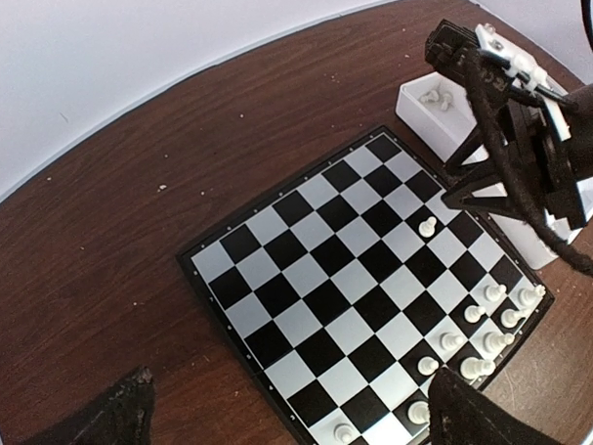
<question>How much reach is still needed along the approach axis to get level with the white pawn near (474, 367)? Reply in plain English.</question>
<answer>Depth-wise, along the approach, the white pawn near (474, 367) lies in front of the fingers by 102mm.</answer>
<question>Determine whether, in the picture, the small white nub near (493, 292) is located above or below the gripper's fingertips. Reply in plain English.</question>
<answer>The small white nub near (493, 292) appears above the gripper's fingertips in the picture.</answer>
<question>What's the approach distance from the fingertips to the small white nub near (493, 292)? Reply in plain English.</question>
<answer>Along where the gripper points, the separation between its tips and the small white nub near (493, 292) is 148mm.</answer>
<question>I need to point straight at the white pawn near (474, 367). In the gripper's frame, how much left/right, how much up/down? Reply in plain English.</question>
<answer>In the gripper's own frame, pointing the fingers straight at the white pawn near (474, 367) calls for a shift of 160mm to the right and 129mm down.</answer>
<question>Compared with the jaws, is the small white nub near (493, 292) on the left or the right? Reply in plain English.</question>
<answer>Relative to the end effector, the small white nub near (493, 292) falls on the right.</answer>
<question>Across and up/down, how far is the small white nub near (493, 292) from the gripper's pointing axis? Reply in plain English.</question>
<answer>To center the small white nub near (493, 292) on the tool axis, the gripper moves 187mm to the right and 82mm down.</answer>
